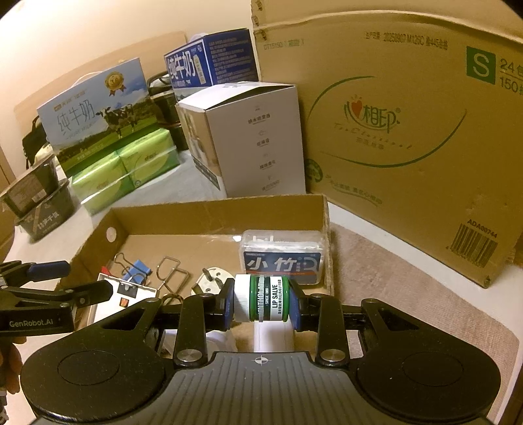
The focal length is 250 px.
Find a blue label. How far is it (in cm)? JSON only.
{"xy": [300, 266], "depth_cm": 23.5}
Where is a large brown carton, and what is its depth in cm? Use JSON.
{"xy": [411, 92], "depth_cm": 17.4}
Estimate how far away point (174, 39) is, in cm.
127.8
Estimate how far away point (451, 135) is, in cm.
16.5
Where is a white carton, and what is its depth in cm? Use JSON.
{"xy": [242, 130], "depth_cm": 27.3}
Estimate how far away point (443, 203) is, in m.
0.209
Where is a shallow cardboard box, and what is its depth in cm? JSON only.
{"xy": [195, 233], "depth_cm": 35.2}
